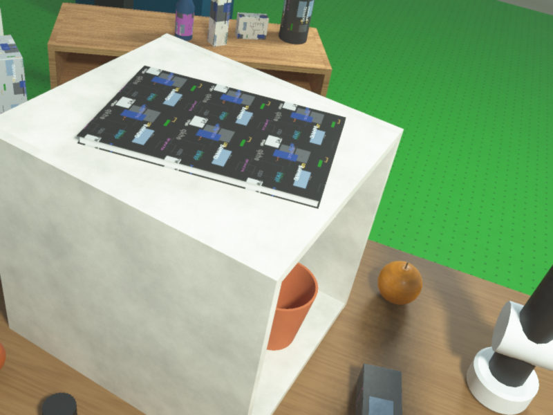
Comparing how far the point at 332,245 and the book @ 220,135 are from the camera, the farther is the point at 332,245.
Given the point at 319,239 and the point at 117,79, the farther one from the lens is the point at 319,239.
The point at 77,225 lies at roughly 575 millimeters from the camera.
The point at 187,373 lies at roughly 608 millimeters from the camera.
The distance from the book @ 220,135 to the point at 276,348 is 295 millimeters.
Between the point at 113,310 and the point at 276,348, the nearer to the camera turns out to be the point at 113,310.
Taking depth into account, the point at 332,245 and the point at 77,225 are 347 millimeters apart.
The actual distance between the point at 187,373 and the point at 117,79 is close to 317 millimeters.
